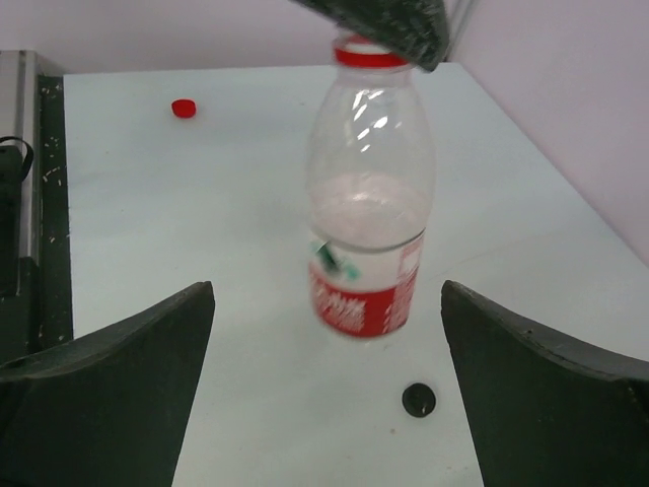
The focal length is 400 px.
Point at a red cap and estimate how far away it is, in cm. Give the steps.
Position in the image: (184, 108)
Edge pixels: (171, 108), (197, 108)
Apparent span = 197 − 171 = 26 px
Actual span ≈ 3.4 cm
Depth = focal length × actual span / apparent span = 400 × 3.4 / 26 = 52.3 cm
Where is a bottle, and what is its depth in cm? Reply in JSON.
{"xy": [327, 294], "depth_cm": 19.9}
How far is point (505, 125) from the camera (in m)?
0.693
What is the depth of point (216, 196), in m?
0.478
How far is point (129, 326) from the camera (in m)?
0.099
